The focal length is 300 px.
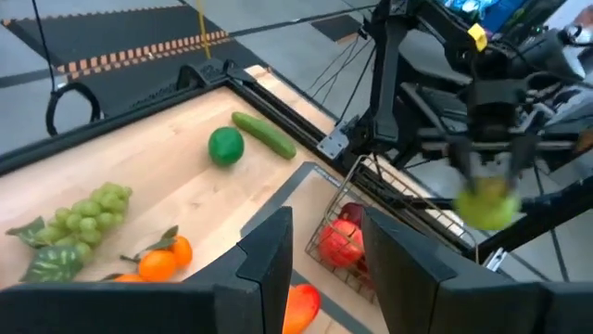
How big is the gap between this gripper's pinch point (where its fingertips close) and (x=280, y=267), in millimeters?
35

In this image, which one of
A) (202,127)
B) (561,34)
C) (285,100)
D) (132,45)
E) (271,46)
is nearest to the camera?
(561,34)

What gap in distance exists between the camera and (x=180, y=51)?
219.9 centimetres

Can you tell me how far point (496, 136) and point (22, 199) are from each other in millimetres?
627

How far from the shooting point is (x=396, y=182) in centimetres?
77.0

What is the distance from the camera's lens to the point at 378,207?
70.0cm

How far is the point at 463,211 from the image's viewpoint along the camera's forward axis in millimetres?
407

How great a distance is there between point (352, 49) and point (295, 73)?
128.4 centimetres

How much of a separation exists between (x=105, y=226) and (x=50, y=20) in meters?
2.165

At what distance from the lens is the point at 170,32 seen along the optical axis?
7.586 feet

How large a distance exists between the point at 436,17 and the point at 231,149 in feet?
1.435

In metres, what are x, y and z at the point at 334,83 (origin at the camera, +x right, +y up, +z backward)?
(0.364, 0.875, -3.032)

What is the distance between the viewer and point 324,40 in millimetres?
3655

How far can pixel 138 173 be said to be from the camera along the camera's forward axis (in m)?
0.491

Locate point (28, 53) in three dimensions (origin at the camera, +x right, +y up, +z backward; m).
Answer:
(-1.480, 0.636, -1.625)

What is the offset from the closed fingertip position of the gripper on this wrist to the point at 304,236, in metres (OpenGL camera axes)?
(0.000, -0.104, -0.449)

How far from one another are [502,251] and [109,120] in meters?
0.805

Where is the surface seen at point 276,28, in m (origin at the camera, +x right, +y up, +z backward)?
(-0.244, 1.543, -3.265)

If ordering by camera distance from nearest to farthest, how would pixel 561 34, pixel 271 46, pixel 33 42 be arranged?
pixel 561 34 < pixel 33 42 < pixel 271 46

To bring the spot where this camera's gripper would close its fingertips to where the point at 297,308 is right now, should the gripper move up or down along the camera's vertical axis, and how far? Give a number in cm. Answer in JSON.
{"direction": "down", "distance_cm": 16.6}

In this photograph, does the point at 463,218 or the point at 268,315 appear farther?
the point at 463,218

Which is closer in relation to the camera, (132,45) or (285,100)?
(285,100)

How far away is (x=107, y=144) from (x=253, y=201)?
265mm

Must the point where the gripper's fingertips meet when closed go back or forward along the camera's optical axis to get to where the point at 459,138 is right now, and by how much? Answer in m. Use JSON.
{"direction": "forward", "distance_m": 0.293}

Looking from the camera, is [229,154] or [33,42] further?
[33,42]

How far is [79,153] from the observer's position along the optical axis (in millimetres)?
467

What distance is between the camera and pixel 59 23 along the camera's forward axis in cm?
183.8
